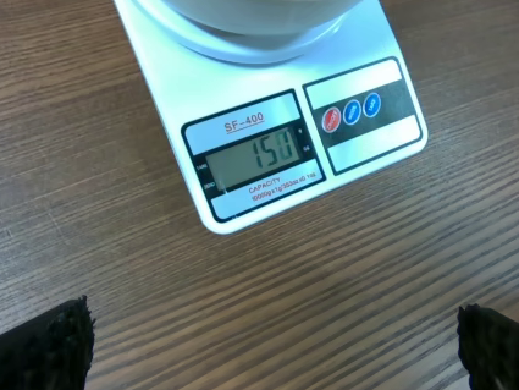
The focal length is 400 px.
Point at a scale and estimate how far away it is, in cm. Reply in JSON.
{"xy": [291, 115], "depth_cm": 22.3}
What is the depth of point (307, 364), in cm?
22.4
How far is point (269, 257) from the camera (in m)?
0.23
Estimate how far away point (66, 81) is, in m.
0.21
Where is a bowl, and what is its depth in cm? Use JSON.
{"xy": [244, 10], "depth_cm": 15.3}
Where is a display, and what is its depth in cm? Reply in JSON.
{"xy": [264, 153], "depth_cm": 21.8}
